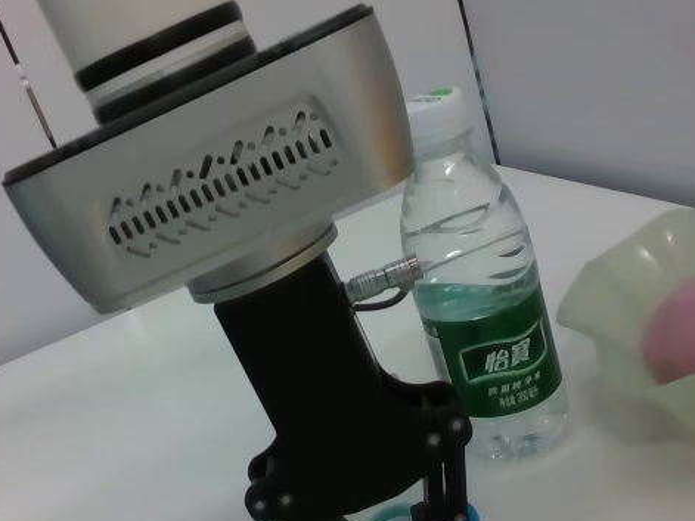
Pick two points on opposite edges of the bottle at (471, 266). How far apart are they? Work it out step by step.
Physical size ≈ 18.0 cm
Opposite edges: (432, 91), (514, 458)
Apparent size = sqrt((514 - 432)^2 + (458 - 91)^2) = 376 px
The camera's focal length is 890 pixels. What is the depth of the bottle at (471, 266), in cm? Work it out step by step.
Distance from the camera = focal length * physical size / apparent size = 890 * 18.0 / 376 = 42.6 cm
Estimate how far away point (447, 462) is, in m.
0.331
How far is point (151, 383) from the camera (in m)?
0.672
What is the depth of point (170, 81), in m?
0.248
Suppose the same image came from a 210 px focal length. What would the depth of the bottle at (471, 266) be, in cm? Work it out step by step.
Distance from the camera = focal length * physical size / apparent size = 210 * 18.0 / 376 = 10.1 cm
